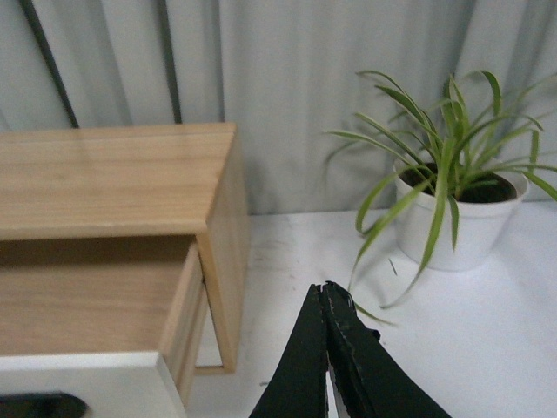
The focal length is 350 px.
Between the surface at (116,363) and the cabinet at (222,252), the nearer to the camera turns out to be the surface at (116,363).
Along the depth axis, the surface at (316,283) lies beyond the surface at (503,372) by 0.133 m.
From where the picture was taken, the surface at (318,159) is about 0.613 m away.
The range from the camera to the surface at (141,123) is 0.545 m.
